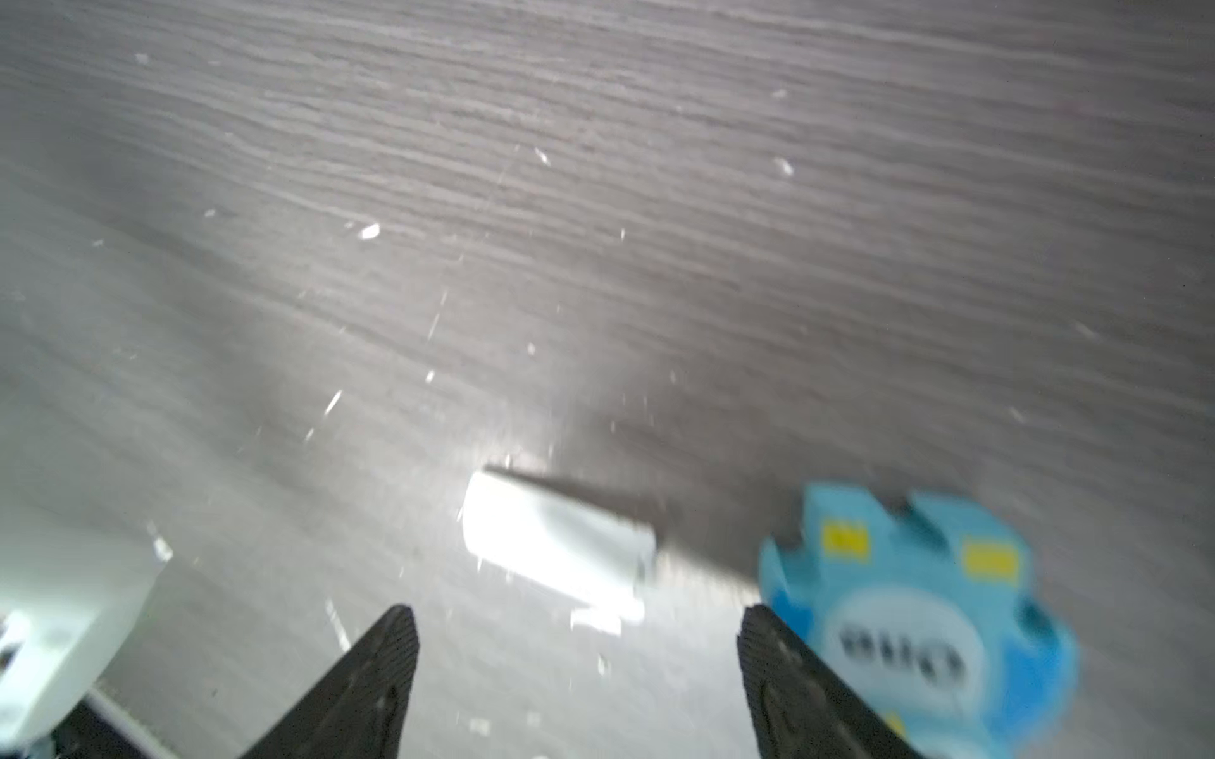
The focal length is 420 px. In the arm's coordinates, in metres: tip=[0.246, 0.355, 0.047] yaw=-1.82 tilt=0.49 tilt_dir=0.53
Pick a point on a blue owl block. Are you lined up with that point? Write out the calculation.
Blue owl block: pixel (905, 594)
Spot straight below the gripper: (609, 560)
Offset right in the image ≈ 0.066 m
Offset up in the image ≈ 0.011 m (measured parallel to the ground, though from here the point appears below the landing spot)
Image right, in the arm's axes = (cos(yaw), sin(yaw)) = (cos(-1.82), sin(-1.82)) = (-0.247, -0.969)
Image up, in the arm's axes = (-sin(yaw), cos(yaw)) = (0.969, -0.247)
Move = offset right * image right + offset up * image up = 0.066 * (-0.247, -0.969) + 0.011 * (0.969, -0.247) = (-0.006, -0.067) m
Target = tip + move = (0.246, 0.355) + (-0.006, -0.067) = (0.240, 0.288) m
Distance to move = sqrt((-0.006)^2 + (-0.067)^2) = 0.067 m
Lined up (within 0.02 m)? 0.067 >= 0.02, so no
